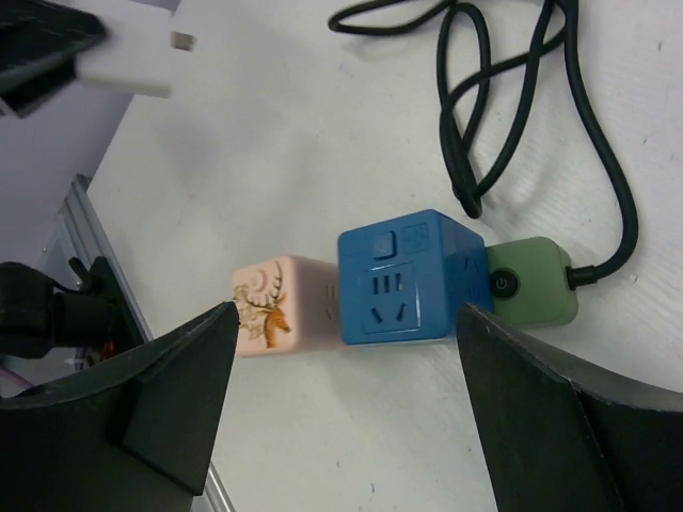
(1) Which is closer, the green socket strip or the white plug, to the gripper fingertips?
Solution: The green socket strip
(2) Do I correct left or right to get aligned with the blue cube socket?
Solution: Right
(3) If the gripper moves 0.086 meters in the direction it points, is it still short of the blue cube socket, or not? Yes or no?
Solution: No
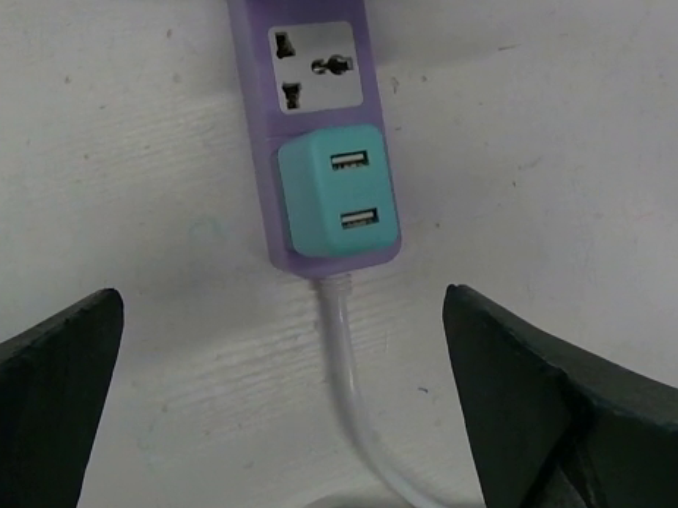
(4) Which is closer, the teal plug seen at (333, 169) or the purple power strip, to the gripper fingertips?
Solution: The teal plug
